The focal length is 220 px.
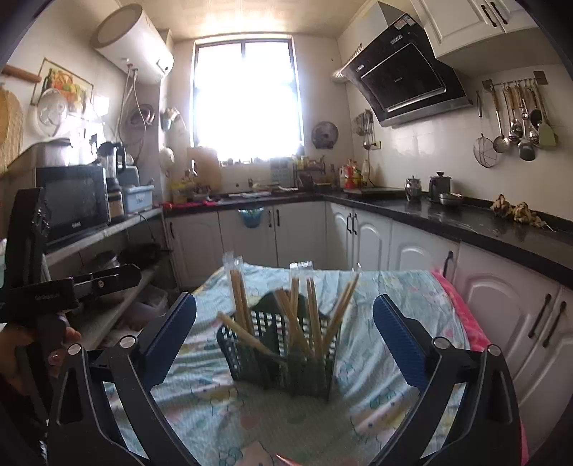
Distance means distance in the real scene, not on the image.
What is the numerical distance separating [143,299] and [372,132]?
224.0 centimetres

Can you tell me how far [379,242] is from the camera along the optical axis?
1.034 meters

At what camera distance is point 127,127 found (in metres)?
1.348

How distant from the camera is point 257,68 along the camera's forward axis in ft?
6.249

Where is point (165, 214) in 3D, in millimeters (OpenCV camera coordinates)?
(-901, -160, 1482)

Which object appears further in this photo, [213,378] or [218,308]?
[218,308]

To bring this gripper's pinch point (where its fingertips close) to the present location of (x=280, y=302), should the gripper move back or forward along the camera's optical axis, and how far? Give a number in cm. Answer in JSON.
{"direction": "forward", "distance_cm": 16.8}

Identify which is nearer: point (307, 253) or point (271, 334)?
point (271, 334)

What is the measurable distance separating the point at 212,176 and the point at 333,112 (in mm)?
1420

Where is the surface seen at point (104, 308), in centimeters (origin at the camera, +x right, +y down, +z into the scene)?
(-84.8, 34.2, 73.3)

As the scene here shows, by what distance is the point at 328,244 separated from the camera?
69.23 inches

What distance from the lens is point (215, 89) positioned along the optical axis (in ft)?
6.147

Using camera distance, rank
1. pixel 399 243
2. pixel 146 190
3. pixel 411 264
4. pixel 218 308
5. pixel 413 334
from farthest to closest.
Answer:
pixel 146 190 > pixel 399 243 > pixel 411 264 > pixel 218 308 > pixel 413 334

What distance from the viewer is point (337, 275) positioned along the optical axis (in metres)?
0.696

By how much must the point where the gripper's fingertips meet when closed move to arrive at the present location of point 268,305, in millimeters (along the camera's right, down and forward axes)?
(-28, 74, 209)

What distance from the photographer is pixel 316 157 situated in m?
2.121

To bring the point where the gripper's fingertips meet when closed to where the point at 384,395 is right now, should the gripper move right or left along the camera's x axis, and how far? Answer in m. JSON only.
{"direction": "right", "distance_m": 0.157}

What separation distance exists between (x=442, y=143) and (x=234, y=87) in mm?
2018

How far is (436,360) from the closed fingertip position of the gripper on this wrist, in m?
0.091

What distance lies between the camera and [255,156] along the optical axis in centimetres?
208.2

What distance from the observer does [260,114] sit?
2015 millimetres

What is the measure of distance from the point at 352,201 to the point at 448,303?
883mm

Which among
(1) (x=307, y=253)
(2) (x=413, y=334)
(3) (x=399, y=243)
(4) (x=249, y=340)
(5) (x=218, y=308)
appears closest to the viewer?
(2) (x=413, y=334)

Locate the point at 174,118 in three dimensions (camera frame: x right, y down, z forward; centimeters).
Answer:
(-107.7, -113.7, 173.6)

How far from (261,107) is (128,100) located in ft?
4.346

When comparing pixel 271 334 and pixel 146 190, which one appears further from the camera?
pixel 146 190

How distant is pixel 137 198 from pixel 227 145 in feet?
3.737
